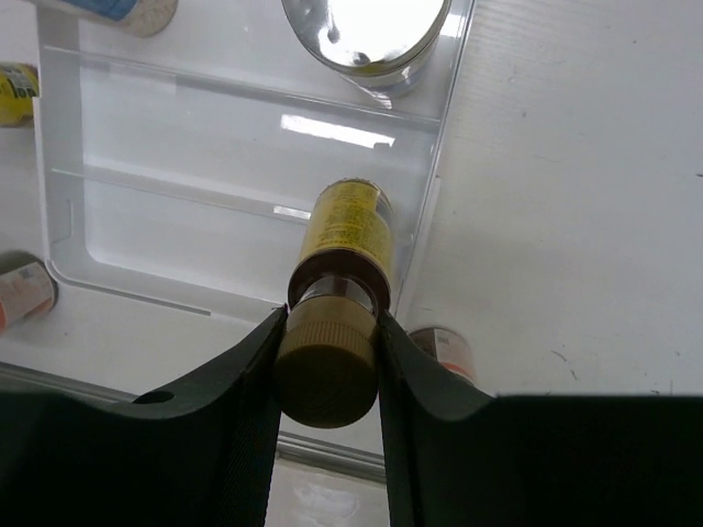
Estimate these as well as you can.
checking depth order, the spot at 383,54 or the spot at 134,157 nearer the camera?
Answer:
That would be the spot at 383,54.
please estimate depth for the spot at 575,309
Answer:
It's 33.2 cm away.
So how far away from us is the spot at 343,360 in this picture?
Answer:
That's 11.1 cm.
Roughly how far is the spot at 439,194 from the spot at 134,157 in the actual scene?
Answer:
Roughly 23.2 cm in a straight line.
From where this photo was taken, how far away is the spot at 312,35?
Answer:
It's roughly 14.7 cm from the lens.
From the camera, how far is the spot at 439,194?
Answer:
31.5 cm from the camera.
